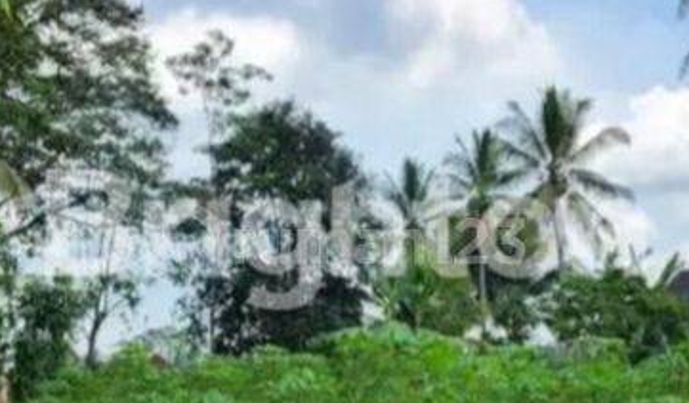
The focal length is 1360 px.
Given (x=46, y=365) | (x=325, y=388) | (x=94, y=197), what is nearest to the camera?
(x=325, y=388)

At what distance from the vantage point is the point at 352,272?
66.3ft

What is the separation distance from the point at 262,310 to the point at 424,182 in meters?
6.07

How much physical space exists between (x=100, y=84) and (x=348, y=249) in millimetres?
4955

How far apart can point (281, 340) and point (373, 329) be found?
52.1ft

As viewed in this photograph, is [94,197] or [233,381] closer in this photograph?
[233,381]

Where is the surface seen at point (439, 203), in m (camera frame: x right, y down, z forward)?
(1.79, 0.04, 25.56)

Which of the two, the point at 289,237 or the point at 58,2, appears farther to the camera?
the point at 289,237

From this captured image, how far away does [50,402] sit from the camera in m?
5.23

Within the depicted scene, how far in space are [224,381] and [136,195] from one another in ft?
43.2

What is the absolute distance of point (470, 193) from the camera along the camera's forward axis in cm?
2611

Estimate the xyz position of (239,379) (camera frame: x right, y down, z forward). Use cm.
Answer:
(-42, 71, 540)

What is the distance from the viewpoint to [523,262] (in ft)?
81.5

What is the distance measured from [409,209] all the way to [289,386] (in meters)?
20.3

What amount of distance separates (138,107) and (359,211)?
4.50m

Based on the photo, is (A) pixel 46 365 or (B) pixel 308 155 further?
(B) pixel 308 155

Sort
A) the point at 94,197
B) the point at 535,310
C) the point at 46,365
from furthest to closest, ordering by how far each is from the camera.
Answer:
the point at 535,310, the point at 94,197, the point at 46,365

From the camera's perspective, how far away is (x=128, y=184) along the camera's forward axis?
59.8 ft

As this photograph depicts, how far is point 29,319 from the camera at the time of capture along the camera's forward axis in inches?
594

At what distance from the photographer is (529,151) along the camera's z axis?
26.6 meters

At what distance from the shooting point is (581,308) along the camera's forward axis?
19.5m

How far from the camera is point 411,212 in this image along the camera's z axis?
24693 millimetres

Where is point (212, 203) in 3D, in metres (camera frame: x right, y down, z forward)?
(-1.92, 0.03, 19.87)
